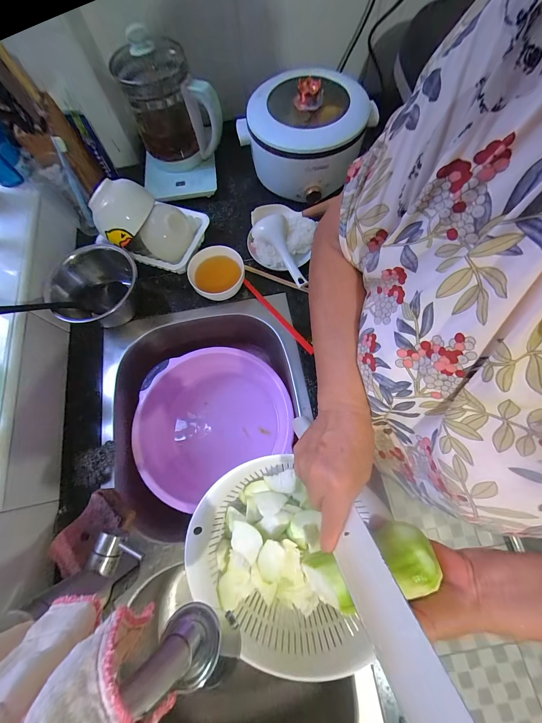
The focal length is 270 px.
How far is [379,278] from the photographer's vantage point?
10.48 inches

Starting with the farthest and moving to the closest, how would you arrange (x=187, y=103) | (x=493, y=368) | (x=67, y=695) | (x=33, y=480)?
(x=187, y=103)
(x=33, y=480)
(x=493, y=368)
(x=67, y=695)

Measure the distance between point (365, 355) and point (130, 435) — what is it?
497 mm

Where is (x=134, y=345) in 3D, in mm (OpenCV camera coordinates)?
(-288, -35, 560)

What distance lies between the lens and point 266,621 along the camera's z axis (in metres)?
0.37

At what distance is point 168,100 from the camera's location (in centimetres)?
54.0

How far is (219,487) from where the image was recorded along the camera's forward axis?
0.38 metres

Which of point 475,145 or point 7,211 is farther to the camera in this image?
point 7,211

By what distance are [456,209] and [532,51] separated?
7.1cm

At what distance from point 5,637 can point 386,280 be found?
17.11 inches

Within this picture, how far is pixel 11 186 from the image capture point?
1.840 ft

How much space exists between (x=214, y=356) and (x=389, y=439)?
1.318 feet

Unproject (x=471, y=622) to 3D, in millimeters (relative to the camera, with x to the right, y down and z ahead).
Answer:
(176, 230, 234)

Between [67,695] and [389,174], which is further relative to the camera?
[389,174]

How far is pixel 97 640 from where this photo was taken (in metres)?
0.15

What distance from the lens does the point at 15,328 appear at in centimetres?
47.3

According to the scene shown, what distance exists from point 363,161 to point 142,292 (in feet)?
1.67

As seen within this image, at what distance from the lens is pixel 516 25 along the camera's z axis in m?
0.13

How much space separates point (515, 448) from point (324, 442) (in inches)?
6.06

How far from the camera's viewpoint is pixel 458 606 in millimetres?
239

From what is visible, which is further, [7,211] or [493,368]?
[7,211]

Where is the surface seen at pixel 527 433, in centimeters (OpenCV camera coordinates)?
(19.5, 5.5, 20.2)

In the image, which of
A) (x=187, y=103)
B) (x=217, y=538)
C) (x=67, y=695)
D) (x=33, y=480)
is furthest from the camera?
(x=187, y=103)
